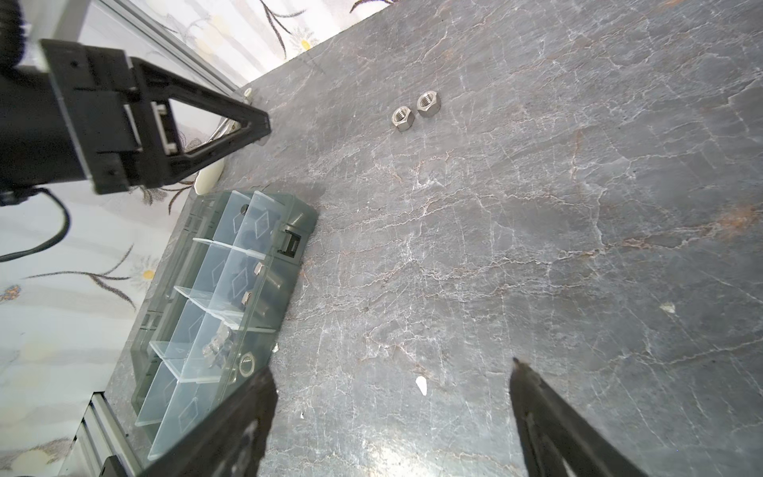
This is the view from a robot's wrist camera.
Is the nut at 427,105 positioned to the left or right of the gripper in this frame? Answer: right
How much more must the gripper move forward for its fingers to be level with the nut at 427,105 (centimetres)? Roughly is fine. Spell it out. Answer: twenty-seven centimetres
Up or down in the image to point at the nut at 427,105? Answer: up
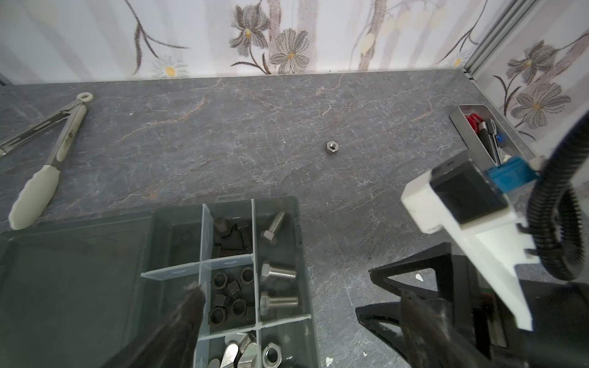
Is the silver nut at 332,147 positioned to the left or right of the gripper in this frame? Answer: right
How much more must the gripper move forward for its fingers to be level with the silver nut at 332,147 (centimetres)? Roughly is fine. Spell it out. Answer: thirty-five centimetres
